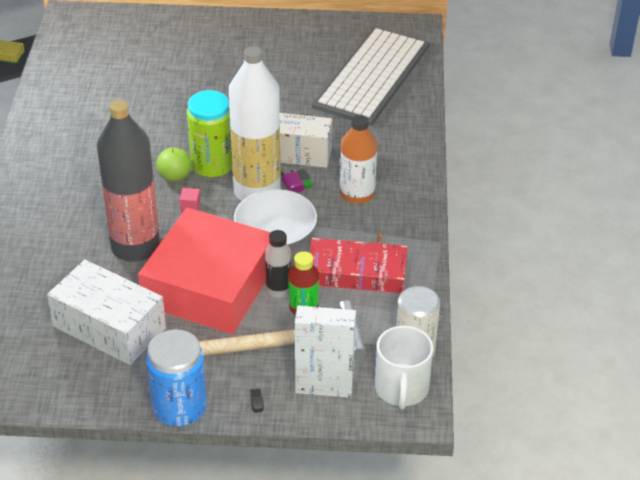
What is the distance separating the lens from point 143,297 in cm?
217.5

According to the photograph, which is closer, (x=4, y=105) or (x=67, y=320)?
(x=67, y=320)

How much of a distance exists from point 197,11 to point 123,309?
3.204ft

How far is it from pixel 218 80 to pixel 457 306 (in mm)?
867

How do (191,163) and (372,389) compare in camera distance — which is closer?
(372,389)

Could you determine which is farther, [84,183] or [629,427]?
[629,427]

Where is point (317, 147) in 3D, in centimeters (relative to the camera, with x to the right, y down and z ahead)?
(-0.5, -17.4, 250.5)

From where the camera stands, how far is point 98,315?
2.145 metres

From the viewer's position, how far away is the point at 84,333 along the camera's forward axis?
218.9 centimetres

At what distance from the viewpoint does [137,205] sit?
226.0cm

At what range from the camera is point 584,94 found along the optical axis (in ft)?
12.545

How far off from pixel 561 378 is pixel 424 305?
40.90 inches

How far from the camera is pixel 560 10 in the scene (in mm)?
4135

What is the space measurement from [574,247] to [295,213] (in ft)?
3.812

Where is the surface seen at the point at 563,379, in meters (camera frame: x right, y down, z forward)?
(0.555, 0.318, 3.043)

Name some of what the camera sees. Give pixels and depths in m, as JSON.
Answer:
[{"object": "plug", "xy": [256, 400], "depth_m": 2.099}, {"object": "bowl", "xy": [278, 213], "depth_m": 2.433}]

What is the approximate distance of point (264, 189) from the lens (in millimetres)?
2437

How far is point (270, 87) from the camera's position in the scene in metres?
2.305
